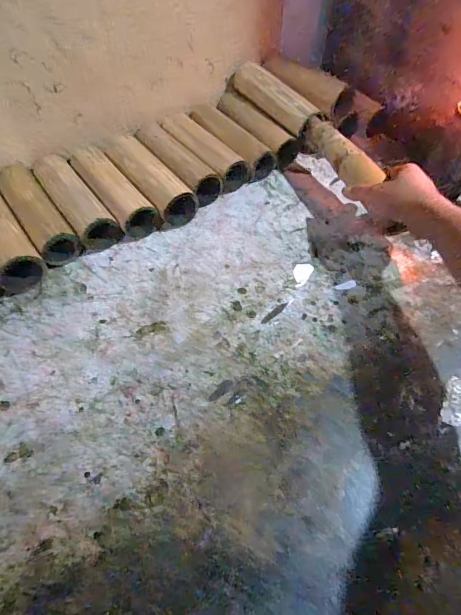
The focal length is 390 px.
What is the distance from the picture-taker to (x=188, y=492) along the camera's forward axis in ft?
1.208

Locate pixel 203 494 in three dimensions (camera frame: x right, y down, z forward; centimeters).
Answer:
(-2.5, 17.4, 36.8)

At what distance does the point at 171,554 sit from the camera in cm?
34.0

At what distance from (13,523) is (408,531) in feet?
1.156

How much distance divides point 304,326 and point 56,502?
1.043 feet

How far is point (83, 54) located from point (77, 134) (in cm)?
10.7

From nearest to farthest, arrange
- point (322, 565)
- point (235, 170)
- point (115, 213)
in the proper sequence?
1. point (322, 565)
2. point (115, 213)
3. point (235, 170)

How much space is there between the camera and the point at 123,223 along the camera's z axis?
53.2 centimetres

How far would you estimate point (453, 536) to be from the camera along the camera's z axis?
0.349m

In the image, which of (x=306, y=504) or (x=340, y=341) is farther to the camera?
(x=340, y=341)

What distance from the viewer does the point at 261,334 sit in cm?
47.5

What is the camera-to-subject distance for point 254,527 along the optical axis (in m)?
0.352

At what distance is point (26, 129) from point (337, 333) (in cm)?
50.7

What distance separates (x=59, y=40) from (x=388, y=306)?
21.79 inches

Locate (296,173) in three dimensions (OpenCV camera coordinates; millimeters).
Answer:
(109, -223, 654)

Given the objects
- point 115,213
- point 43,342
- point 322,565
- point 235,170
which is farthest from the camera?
point 235,170

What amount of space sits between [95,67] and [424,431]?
2.090 feet

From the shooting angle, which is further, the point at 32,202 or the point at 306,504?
the point at 32,202

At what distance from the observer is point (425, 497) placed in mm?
367

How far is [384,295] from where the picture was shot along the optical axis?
510 mm

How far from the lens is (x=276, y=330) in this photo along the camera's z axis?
478 millimetres

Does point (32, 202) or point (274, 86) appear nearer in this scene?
point (32, 202)

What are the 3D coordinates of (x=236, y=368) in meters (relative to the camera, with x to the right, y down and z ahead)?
(0.007, 0.070, 0.448)
